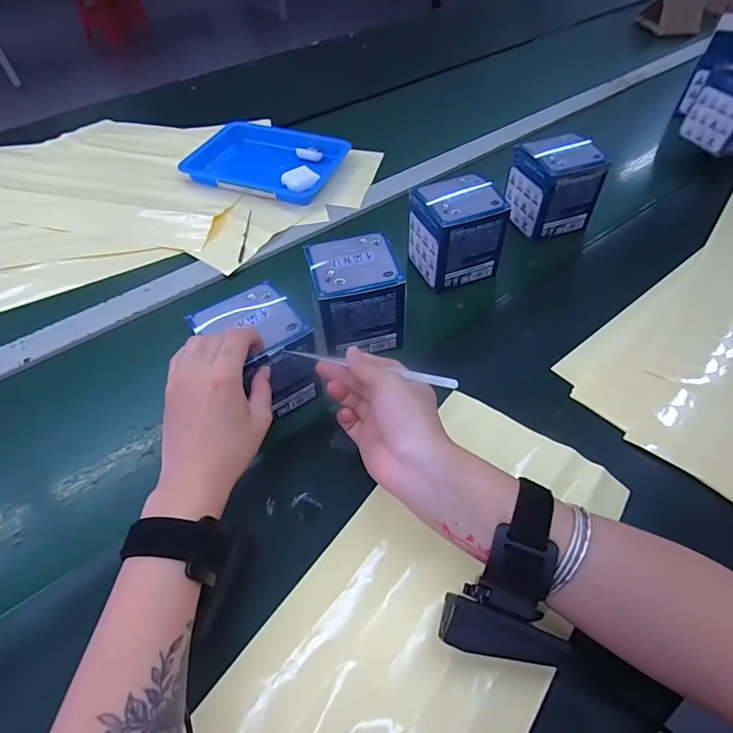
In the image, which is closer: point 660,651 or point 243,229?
point 660,651

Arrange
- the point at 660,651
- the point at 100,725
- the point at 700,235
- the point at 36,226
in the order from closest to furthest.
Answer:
the point at 100,725, the point at 660,651, the point at 700,235, the point at 36,226

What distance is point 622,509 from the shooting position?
0.342 meters

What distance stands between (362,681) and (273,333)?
25.4 centimetres

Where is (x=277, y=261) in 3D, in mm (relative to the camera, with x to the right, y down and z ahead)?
(-114, -135, 562)

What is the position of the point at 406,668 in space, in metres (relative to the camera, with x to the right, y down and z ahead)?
(0.027, 0.202, 0.294)

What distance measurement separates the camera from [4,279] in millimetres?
538

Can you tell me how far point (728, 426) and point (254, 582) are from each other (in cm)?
39.9

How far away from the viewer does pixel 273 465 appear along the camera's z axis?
37.4 cm

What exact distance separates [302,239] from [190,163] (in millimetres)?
233

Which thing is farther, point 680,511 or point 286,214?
point 286,214

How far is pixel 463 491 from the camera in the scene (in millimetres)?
259

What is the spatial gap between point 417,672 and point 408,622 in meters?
0.029

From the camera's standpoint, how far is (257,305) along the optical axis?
0.378 meters

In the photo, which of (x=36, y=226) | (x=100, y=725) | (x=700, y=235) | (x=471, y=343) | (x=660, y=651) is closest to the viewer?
(x=100, y=725)

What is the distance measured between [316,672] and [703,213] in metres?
0.697

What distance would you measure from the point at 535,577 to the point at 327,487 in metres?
0.175

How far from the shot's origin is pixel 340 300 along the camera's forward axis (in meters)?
0.391

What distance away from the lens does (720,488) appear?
0.343 m

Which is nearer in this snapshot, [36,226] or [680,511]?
[680,511]

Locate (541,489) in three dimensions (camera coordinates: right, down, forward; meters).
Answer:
(0.109, 0.077, 0.273)

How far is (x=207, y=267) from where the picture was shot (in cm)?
54.5

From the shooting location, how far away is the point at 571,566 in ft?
0.792
